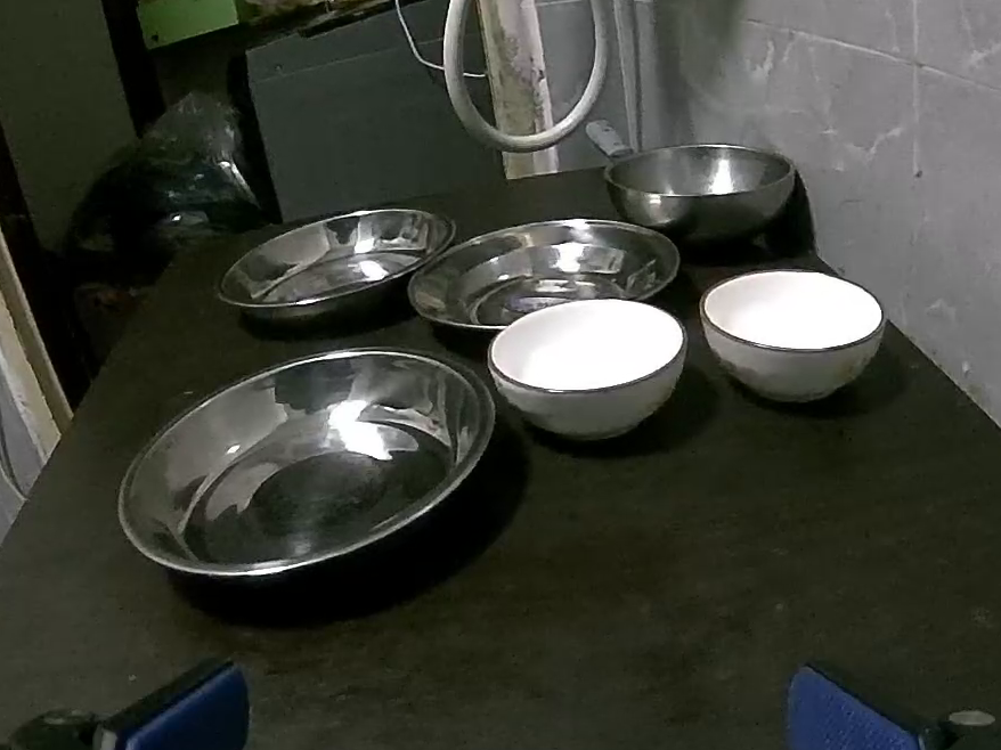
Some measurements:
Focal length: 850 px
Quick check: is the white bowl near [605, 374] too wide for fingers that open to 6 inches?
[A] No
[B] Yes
A
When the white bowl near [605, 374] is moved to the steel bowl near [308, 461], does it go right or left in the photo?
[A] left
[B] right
A
